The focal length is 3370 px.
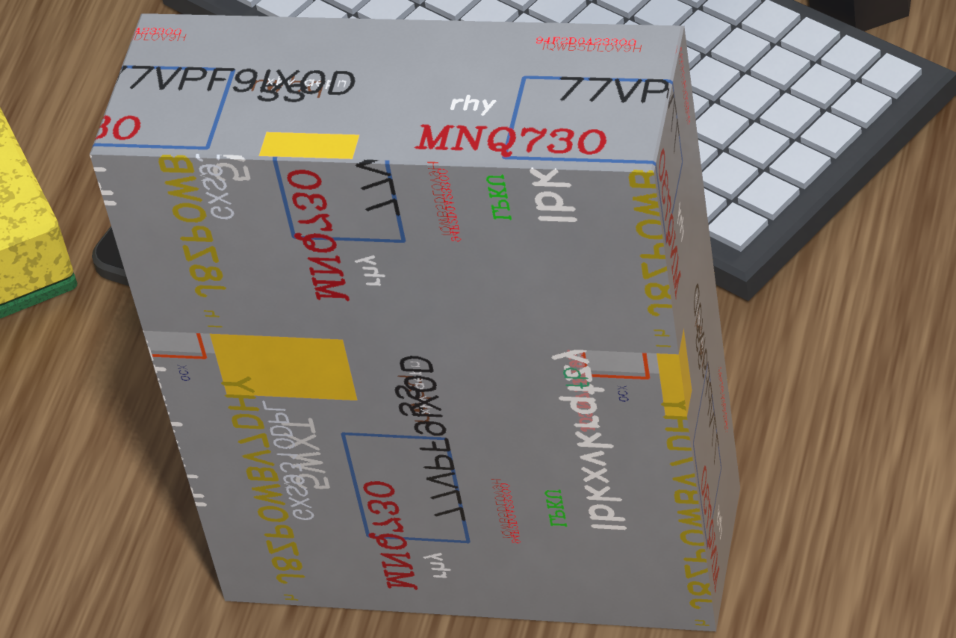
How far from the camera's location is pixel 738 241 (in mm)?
1215

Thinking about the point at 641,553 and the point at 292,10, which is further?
the point at 292,10

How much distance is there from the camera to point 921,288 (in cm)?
121.0

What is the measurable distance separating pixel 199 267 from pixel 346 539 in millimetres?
131

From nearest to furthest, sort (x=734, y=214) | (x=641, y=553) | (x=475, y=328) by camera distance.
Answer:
1. (x=475, y=328)
2. (x=641, y=553)
3. (x=734, y=214)

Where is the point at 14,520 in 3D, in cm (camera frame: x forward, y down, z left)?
(119.3, 7.1, 16.4)

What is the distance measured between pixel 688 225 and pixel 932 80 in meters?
0.268

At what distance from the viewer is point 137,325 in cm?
125.1

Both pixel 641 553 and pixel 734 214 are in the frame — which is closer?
pixel 641 553

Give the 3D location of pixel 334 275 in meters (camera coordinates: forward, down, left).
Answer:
(1.020, -0.013, 0.044)

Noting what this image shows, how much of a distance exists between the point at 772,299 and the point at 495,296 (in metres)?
0.227

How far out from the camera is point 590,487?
1072mm

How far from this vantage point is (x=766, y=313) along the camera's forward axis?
3.977ft

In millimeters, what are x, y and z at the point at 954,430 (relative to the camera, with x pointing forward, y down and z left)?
(1163, 39, -165)

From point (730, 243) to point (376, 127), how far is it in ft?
0.849

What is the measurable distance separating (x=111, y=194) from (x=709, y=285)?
195 millimetres

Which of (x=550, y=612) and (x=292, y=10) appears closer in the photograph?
(x=550, y=612)

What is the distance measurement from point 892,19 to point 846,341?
0.169 m

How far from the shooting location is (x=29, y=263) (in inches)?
49.21

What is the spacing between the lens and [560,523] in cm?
108.9

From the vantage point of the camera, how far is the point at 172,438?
120.9 cm

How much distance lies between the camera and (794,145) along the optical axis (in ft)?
4.085

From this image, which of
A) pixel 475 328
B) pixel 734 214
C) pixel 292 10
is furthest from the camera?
pixel 292 10
